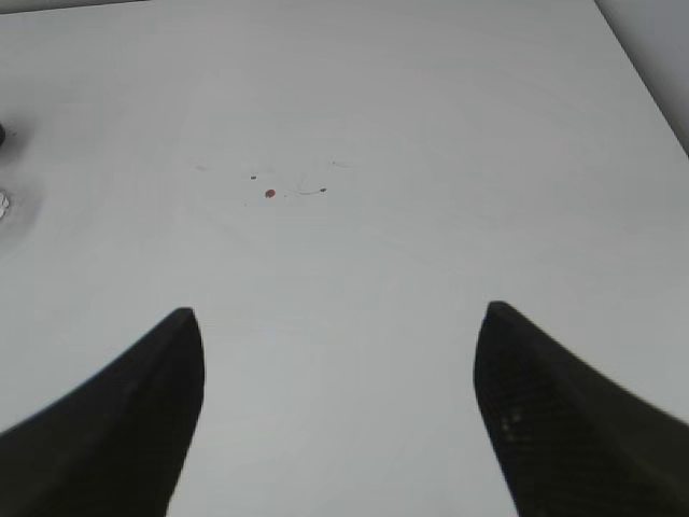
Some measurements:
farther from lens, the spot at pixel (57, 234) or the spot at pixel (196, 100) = spot at pixel (196, 100)
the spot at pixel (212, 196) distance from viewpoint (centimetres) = 44
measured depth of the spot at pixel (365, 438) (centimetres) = 32
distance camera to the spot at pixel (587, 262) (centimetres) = 38
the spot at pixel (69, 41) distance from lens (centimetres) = 60
